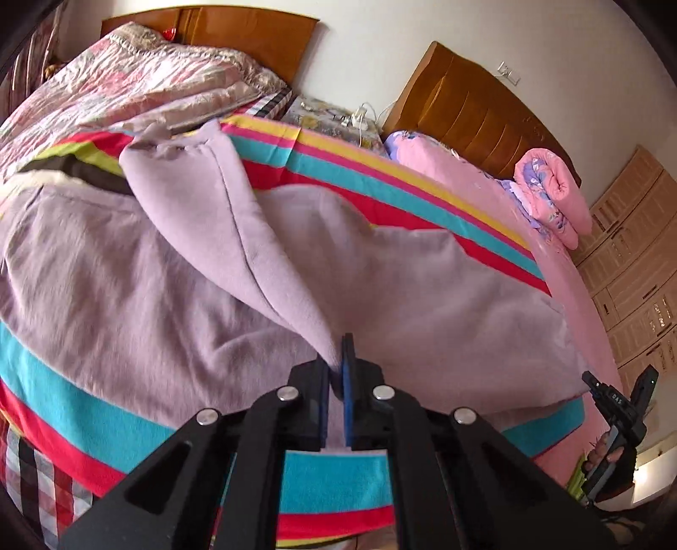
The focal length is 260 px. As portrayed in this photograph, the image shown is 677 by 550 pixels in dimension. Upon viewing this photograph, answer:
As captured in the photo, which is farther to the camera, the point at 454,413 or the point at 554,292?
the point at 554,292

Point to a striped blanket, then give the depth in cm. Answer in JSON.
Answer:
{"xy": [402, 198], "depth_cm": 42.8}

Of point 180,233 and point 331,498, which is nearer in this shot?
point 331,498

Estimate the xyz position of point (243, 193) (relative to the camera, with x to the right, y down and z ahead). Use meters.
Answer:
(-0.096, -0.085, 0.243)

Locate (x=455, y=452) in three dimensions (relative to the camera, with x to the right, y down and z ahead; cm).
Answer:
(3.4, 5.0, 5.7)

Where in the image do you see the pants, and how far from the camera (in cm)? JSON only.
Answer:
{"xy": [126, 275], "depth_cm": 17.1}

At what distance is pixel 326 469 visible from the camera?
16.0 cm

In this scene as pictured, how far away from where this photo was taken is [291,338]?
21.0 centimetres

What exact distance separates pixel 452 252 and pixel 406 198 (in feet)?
0.449

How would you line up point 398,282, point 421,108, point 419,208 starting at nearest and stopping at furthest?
point 398,282 → point 419,208 → point 421,108

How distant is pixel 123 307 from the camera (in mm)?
158

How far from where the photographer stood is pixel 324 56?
1059 mm

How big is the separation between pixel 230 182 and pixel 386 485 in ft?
1.087

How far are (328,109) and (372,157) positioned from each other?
0.969 meters

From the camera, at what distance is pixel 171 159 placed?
0.262 m

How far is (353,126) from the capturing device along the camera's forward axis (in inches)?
45.02

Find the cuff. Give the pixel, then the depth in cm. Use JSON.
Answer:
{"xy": [169, 143], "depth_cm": 27.8}

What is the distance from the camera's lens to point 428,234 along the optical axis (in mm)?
351

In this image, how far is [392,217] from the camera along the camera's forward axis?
379 mm

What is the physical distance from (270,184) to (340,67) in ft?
4.350
